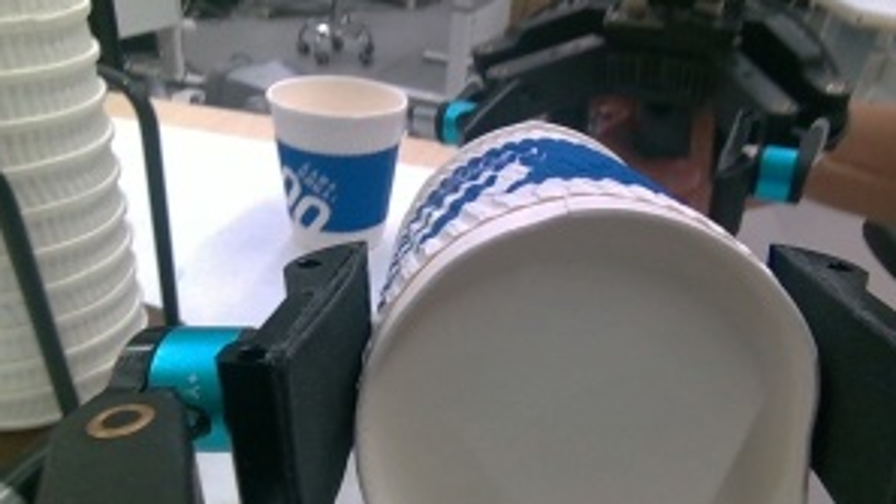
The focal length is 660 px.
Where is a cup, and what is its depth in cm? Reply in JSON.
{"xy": [327, 119], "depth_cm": 35.0}
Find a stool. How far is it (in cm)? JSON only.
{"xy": [327, 31], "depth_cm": 323.3}
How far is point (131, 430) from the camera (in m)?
0.065
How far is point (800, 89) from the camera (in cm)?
20.5
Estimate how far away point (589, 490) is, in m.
0.086
